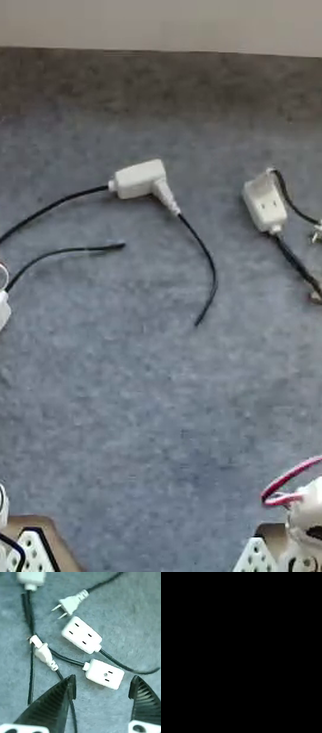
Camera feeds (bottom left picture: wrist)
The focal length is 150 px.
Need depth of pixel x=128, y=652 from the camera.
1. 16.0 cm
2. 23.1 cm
2. 23.1 cm
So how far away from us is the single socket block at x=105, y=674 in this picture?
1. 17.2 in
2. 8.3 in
2. 8.3 in
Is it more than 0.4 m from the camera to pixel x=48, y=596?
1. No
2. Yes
1. No
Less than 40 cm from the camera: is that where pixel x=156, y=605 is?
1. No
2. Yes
2. Yes
